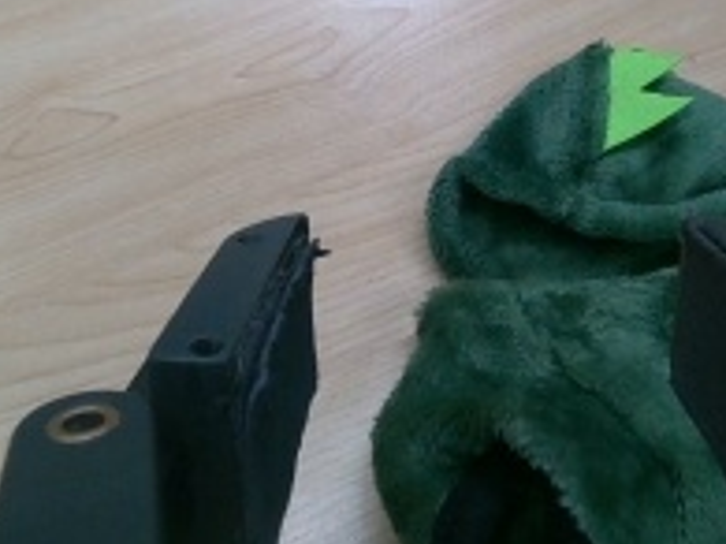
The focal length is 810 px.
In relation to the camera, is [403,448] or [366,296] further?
[366,296]

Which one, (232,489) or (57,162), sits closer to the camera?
(232,489)

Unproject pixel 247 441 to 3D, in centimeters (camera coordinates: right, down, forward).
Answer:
(-1.1, 1.6, 7.8)

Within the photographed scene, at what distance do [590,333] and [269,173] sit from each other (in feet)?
0.33

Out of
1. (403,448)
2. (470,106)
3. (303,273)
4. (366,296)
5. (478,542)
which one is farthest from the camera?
(470,106)

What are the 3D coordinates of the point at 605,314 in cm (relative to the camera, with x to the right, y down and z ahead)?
(5.6, 1.0, 18.4)

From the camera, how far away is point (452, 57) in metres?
0.25

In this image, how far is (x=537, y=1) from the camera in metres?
0.27

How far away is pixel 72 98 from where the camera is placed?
239mm

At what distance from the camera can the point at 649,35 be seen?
0.865 ft

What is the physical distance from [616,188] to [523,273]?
0.03 m

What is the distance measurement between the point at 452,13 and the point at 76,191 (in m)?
0.13

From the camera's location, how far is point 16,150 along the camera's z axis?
22.8cm

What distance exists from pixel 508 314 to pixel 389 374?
0.04 m

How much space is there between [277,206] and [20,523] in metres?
0.17

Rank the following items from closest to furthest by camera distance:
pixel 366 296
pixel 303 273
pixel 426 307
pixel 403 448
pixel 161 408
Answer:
1. pixel 161 408
2. pixel 303 273
3. pixel 403 448
4. pixel 426 307
5. pixel 366 296

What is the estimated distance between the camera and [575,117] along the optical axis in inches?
8.53

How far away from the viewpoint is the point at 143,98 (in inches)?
9.43

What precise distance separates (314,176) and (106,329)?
0.07 metres

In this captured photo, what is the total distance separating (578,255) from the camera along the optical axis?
0.20 meters

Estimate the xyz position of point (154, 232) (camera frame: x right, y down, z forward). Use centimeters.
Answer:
(-5.4, -1.1, 21.6)

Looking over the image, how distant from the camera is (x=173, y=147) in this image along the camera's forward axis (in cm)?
23.1

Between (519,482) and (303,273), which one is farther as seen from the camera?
(519,482)
